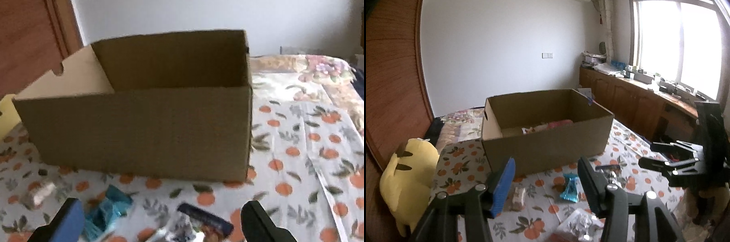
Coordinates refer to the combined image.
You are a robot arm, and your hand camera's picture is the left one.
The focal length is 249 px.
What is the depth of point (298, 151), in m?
0.298
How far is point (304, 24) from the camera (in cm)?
159.6
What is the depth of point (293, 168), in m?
0.277
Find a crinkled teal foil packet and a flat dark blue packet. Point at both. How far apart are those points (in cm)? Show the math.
Crinkled teal foil packet: at (106, 212), depth ≈ 25.7 cm
Flat dark blue packet: at (205, 217), depth ≈ 23.2 cm
Offset across the image ≈ 10.3 cm
Depth offset = 25.7 − 23.2 = 2.5 cm
Straight-line distance = √(offset across the image² + depth offset²) = √(10.3² + 2.5²) = 10.6 cm
